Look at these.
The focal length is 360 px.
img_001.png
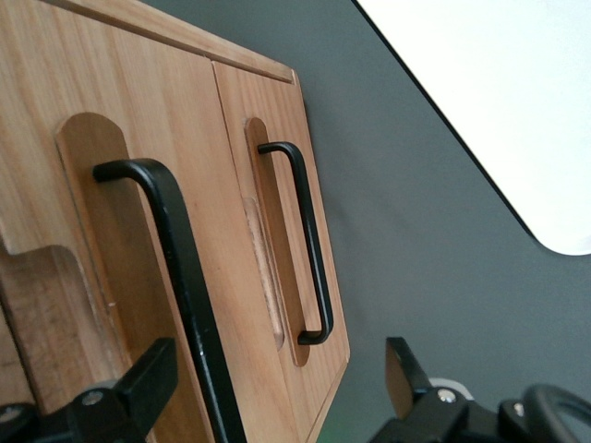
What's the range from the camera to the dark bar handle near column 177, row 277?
0.136 meters
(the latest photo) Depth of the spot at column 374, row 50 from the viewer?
0.344 meters
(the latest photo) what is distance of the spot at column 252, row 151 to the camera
0.268 meters
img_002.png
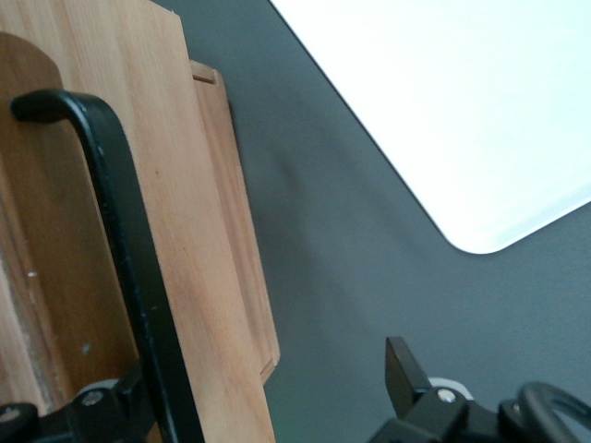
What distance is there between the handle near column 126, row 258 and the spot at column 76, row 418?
0.042 meters
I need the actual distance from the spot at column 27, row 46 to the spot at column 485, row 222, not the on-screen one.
0.331 meters
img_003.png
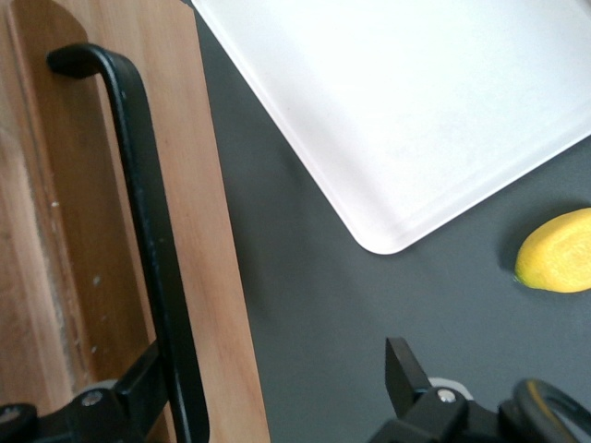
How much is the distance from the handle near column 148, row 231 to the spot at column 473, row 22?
0.322 meters
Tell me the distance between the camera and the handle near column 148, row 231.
0.124 meters
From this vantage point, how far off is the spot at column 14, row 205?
0.126 meters
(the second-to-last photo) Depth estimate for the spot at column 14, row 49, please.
0.119 meters
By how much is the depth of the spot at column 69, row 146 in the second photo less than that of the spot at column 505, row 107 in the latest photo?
0.171 meters
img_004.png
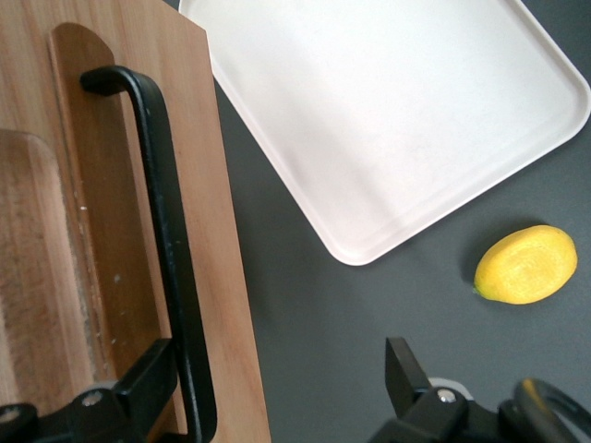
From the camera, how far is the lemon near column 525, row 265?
0.290 meters
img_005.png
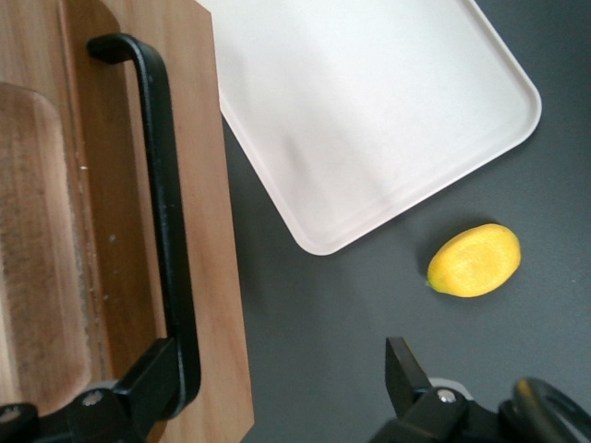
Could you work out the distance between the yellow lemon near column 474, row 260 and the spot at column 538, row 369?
0.132 meters
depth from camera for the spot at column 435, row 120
0.341 meters
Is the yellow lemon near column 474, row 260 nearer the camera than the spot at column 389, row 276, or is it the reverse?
the yellow lemon near column 474, row 260
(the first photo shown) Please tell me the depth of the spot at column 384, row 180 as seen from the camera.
0.370 meters
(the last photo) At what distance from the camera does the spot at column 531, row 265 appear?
0.325 meters
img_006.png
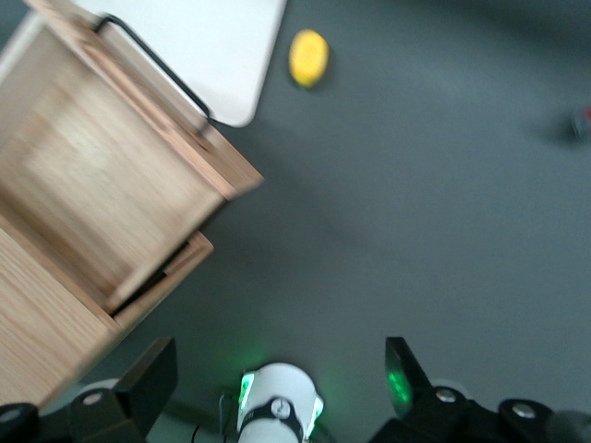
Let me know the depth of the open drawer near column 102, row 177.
0.420 meters
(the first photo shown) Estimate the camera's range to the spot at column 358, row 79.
0.357 meters
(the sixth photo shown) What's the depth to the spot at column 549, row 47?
0.562 meters
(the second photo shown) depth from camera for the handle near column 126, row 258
0.106 meters
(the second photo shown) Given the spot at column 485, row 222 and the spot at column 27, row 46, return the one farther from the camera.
the spot at column 485, row 222
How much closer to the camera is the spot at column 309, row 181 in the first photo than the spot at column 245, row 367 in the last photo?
0.412 meters
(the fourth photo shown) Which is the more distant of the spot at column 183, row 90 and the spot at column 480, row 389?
the spot at column 480, row 389
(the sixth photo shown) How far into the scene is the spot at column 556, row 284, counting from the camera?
0.657 meters
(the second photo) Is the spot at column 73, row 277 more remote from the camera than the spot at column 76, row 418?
yep
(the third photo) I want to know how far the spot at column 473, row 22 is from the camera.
0.304 meters
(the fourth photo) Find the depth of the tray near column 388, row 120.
0.352 meters
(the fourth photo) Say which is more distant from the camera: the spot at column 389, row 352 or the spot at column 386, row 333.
the spot at column 386, row 333
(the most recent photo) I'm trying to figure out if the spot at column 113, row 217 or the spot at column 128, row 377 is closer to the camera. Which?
the spot at column 128, row 377
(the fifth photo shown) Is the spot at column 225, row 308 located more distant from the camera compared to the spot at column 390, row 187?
nope
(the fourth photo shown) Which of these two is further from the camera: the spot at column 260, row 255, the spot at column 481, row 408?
the spot at column 260, row 255
